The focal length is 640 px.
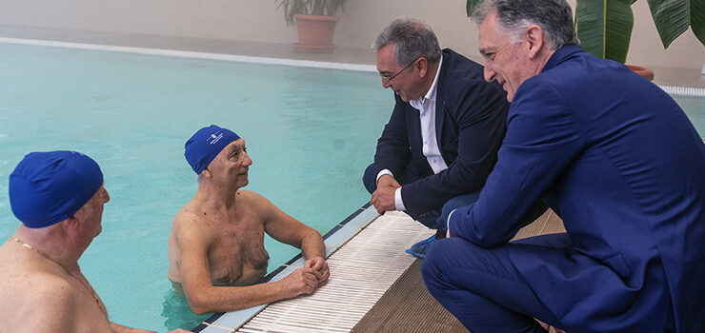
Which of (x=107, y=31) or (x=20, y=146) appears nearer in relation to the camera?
(x=20, y=146)

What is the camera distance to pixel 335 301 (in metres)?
2.87

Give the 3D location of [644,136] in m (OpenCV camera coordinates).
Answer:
(0.78, -0.08, 1.73)

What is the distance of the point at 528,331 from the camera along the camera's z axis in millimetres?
2086

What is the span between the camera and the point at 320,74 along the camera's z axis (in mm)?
11547

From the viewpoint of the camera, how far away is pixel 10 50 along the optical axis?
12867 mm

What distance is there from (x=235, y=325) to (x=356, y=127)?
19.8 feet

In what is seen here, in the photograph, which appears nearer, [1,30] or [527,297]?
[527,297]

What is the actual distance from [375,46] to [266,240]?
1993mm

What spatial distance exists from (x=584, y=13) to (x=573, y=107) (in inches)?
89.2

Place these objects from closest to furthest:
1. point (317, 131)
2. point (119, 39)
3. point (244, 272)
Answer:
point (244, 272), point (317, 131), point (119, 39)

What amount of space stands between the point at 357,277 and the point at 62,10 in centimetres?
1667

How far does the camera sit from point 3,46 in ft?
43.9

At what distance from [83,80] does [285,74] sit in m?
3.35

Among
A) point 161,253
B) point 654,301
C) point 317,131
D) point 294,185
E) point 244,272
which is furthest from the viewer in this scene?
point 317,131

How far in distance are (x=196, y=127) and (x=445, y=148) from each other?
5.28 meters

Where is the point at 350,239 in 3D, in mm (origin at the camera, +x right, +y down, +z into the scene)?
(-14, 416, 3664)

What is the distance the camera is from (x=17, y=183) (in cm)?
165

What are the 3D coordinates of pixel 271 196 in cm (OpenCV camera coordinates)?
(-75, 28, 593)

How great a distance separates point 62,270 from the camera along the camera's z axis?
5.53ft

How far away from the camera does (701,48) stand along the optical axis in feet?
41.4

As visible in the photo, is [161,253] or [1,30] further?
[1,30]

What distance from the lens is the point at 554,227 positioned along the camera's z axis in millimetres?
3682
